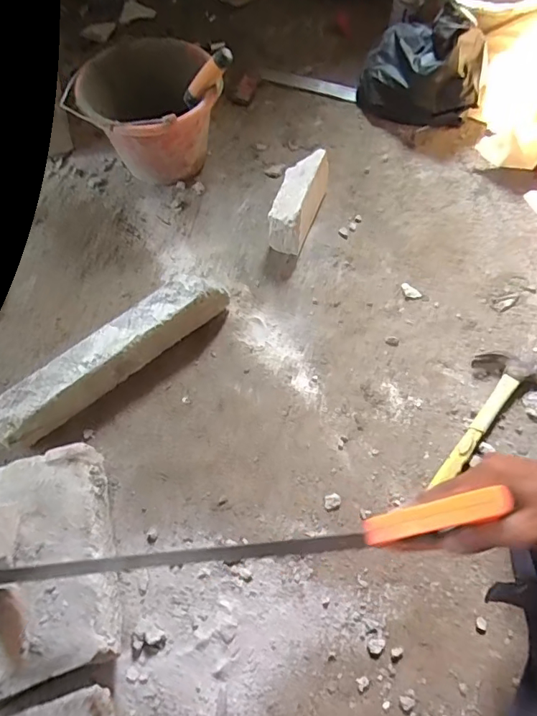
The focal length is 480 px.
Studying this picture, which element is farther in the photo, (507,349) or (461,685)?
(507,349)

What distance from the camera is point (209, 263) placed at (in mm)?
852

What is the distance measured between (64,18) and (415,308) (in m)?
1.266

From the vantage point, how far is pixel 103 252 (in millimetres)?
874

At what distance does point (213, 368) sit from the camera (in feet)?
2.511

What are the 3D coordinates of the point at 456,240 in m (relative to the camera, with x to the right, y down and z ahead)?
(0.340, -0.213, 0.873)

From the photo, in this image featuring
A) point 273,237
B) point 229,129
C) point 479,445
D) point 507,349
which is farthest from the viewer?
point 229,129

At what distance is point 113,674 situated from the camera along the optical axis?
22.67 inches

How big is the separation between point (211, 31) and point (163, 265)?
2.621 ft

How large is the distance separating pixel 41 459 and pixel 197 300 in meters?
0.307

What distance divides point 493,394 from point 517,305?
18.6cm

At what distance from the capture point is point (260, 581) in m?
0.616

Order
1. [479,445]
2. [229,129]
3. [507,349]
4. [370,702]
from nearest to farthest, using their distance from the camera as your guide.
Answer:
[370,702] < [479,445] < [507,349] < [229,129]

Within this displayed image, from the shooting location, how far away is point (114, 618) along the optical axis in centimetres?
55.9

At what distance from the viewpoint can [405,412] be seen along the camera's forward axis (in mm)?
715

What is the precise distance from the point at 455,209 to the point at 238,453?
0.613 m

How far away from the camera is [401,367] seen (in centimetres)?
75.4

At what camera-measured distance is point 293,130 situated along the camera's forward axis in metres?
1.024

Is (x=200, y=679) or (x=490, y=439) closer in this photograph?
(x=200, y=679)

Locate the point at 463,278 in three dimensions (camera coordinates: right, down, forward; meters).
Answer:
(0.336, -0.137, 0.831)

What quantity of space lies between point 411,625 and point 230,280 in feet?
1.885

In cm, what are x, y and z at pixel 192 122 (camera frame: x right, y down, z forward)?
(-13.0, -40.0, 81.8)
